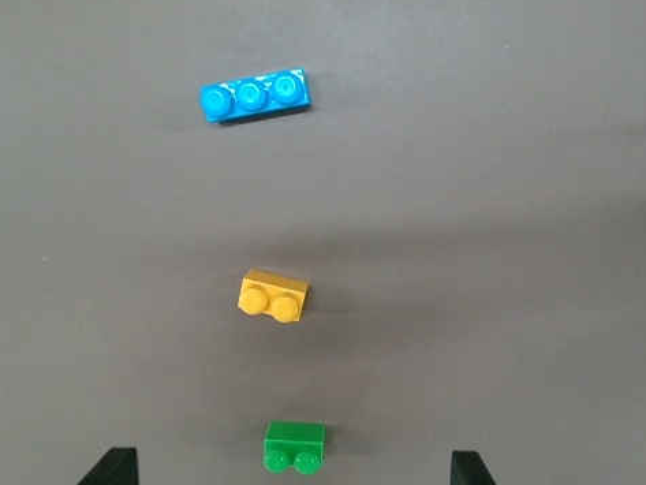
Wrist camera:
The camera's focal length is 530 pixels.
<question>Sorting the small orange-yellow two-stud plastic block at (273, 295) and the green brick at (294, 443) by pixel row counted from the top, smallest first, which ends up first in the list: the green brick at (294, 443) or the small orange-yellow two-stud plastic block at (273, 295)?</question>
<answer>the small orange-yellow two-stud plastic block</answer>
<question>Relative to the small orange-yellow two-stud plastic block at (273, 295), is a leftward gripper move in the camera view a move away from or toward it?</question>
<answer>toward</answer>
